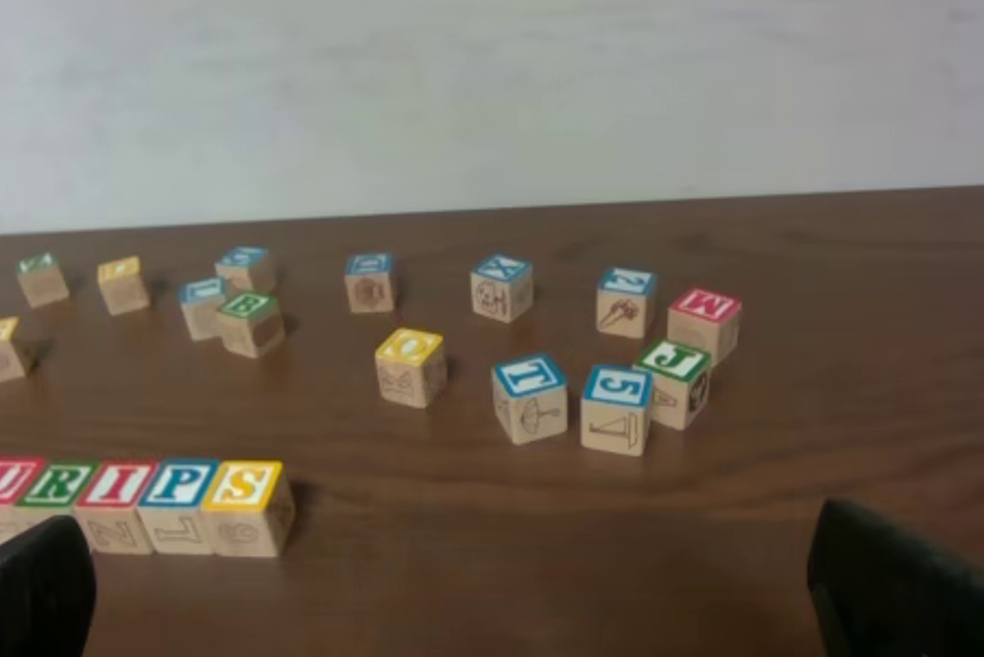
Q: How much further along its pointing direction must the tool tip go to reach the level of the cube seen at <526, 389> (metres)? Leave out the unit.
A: 0.233
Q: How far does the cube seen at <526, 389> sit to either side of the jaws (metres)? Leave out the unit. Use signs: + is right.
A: 0.044
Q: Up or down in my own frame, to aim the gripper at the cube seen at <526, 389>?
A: down
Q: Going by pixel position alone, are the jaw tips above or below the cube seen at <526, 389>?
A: below
